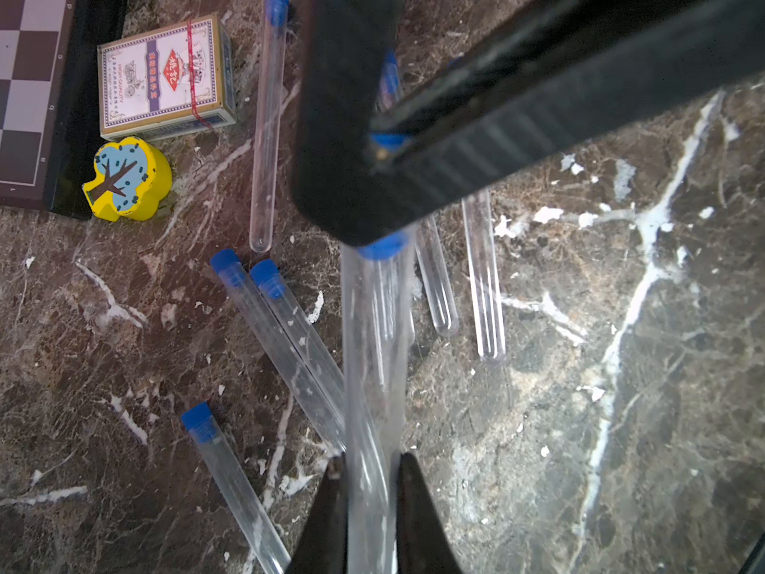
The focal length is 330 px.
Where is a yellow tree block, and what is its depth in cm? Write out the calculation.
Location: (127, 189)
Edges: (94, 167), (164, 197)
Size in pixels = √((164 − 94)² + (197 − 167)²) = 76 px
Physical size ≈ 4.9 cm
Depth = focal length × physical size ÷ size in pixels = 330 × 4.9 ÷ 76 = 21.3 cm
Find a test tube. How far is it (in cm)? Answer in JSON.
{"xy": [199, 421], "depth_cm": 19.9}
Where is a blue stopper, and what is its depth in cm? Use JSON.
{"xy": [264, 273], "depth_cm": 19.7}
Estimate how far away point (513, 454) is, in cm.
18.0
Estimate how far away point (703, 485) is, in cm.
16.4
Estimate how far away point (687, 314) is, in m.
0.170
